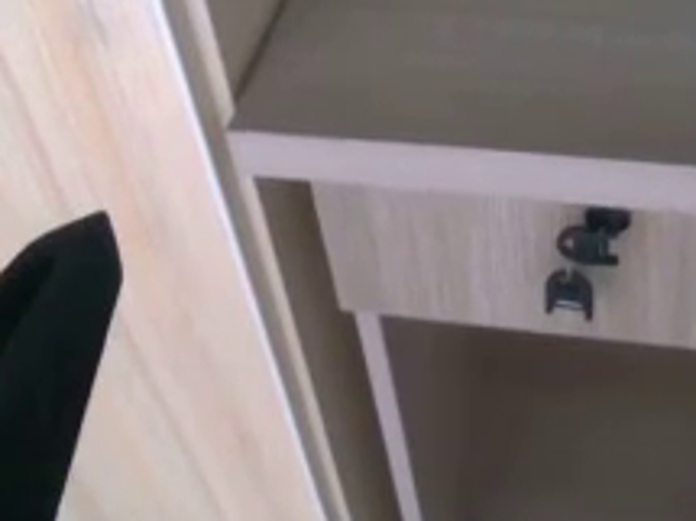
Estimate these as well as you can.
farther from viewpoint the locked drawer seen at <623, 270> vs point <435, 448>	Point <435, 448>.
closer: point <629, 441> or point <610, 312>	Point <610, 312>.
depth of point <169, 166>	51.8 centimetres.
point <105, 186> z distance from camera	53.8 centimetres.
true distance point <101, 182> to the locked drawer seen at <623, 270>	26.1 centimetres.
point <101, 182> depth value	53.6 centimetres.
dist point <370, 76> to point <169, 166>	10.5 centimetres.
